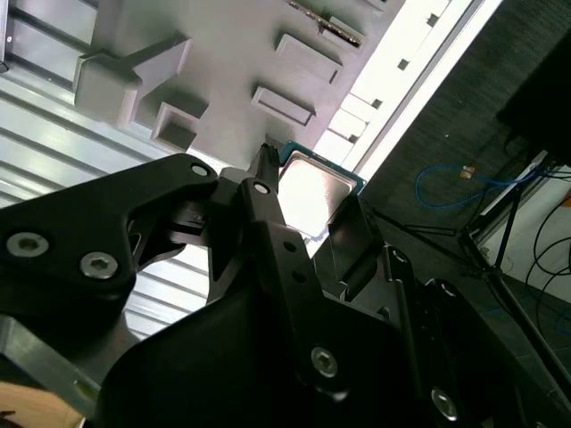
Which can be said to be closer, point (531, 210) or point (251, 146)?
point (251, 146)

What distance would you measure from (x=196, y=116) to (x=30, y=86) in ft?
0.562

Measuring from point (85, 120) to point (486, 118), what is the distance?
4.078 feet

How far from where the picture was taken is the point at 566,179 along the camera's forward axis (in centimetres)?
114.3

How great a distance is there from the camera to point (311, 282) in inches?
3.23

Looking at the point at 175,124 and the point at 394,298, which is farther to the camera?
the point at 175,124

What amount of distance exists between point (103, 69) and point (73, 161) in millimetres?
230

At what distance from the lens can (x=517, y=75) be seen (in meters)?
1.110

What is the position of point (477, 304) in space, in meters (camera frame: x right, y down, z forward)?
(0.921, 0.445, 1.671)

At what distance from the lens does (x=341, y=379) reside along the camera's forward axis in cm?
6.4

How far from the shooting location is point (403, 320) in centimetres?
8.7

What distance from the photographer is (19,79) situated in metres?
0.326

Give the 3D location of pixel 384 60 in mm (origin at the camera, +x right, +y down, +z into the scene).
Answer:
(89, -134, 311)

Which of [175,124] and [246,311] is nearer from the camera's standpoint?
[246,311]

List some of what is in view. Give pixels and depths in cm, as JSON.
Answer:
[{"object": "cpu", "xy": [312, 189], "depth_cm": 15.0}]

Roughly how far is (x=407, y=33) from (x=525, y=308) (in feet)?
5.372

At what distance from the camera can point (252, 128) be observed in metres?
0.340

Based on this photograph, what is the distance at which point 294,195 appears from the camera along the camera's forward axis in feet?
0.495
